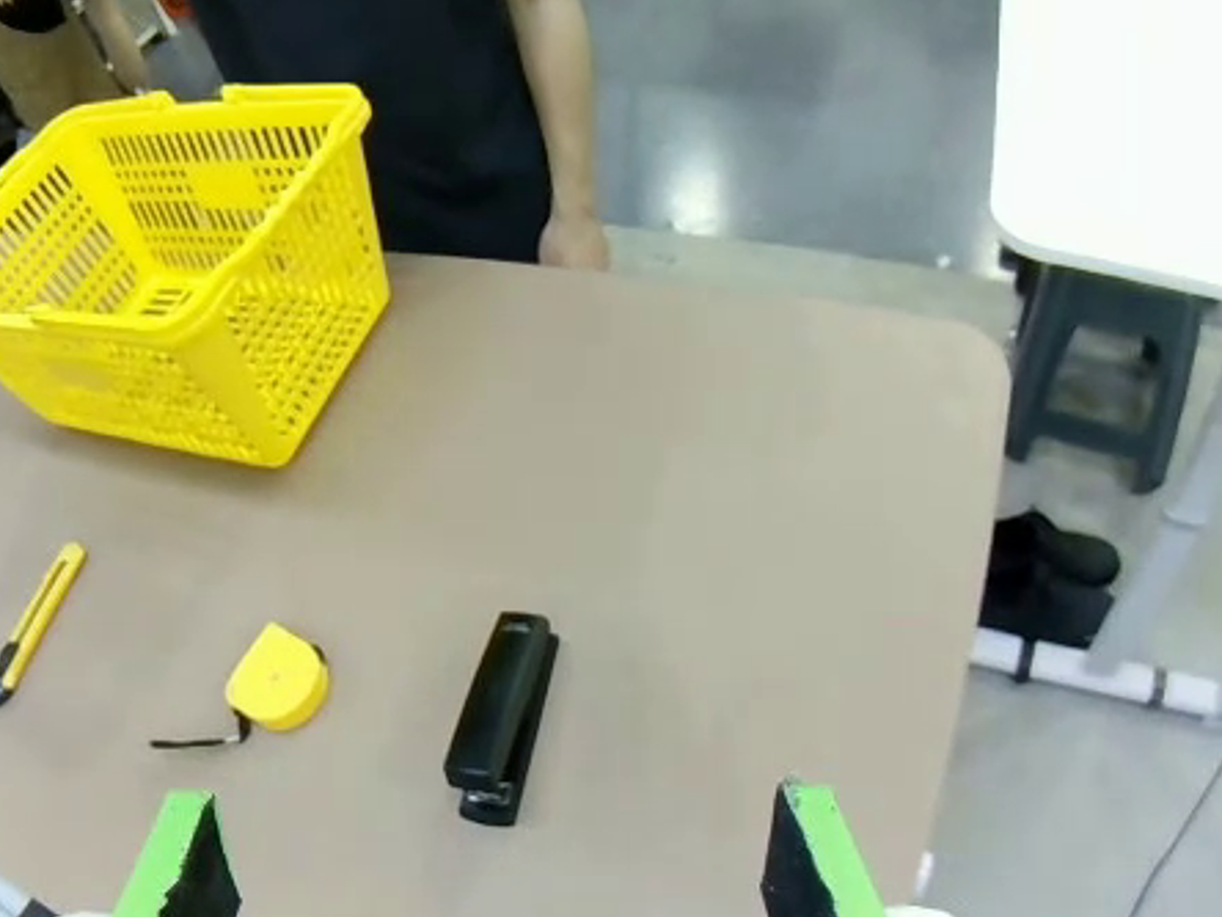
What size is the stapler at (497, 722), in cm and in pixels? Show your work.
Physical span ≈ 11.9 cm
Opposite edges: (473, 819), (524, 613)
Span in the image = √((524 - 473)² + (819 - 613)²) = 212 px
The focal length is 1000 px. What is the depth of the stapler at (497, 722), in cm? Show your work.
Depth = focal length · physical span / span in the image = 1000 · 11.9 / 212 = 56.1 cm
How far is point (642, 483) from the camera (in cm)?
64.5
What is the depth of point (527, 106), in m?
0.899
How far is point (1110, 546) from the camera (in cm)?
140.2
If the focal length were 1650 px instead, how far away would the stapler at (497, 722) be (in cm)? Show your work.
Depth = focal length · physical span / span in the image = 1650 · 11.9 / 212 = 92.6 cm
